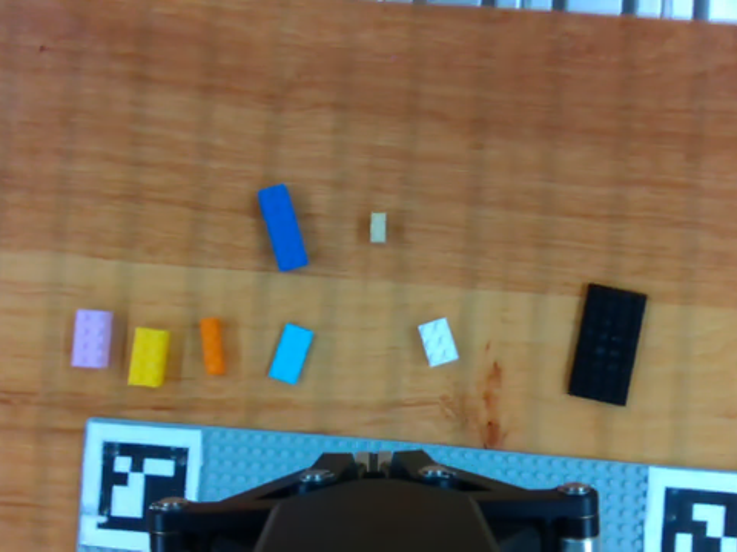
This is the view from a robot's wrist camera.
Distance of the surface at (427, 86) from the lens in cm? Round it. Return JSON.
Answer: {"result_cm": 40}
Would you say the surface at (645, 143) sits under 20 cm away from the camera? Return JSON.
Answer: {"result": false}
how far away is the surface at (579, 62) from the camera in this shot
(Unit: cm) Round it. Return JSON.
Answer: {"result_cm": 40}
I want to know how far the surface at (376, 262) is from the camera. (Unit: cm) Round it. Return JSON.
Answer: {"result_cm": 40}
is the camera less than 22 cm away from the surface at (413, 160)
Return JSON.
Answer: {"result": false}
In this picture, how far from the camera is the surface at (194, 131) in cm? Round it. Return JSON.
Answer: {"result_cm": 41}
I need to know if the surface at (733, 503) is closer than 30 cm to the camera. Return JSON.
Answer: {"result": false}
